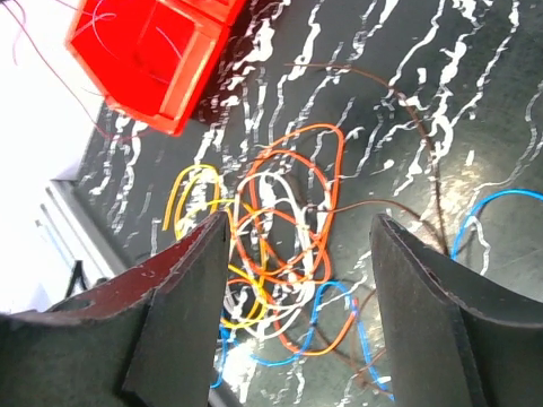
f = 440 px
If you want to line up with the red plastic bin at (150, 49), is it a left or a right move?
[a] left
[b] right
[a]
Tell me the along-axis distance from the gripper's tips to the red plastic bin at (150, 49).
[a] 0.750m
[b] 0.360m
[b]
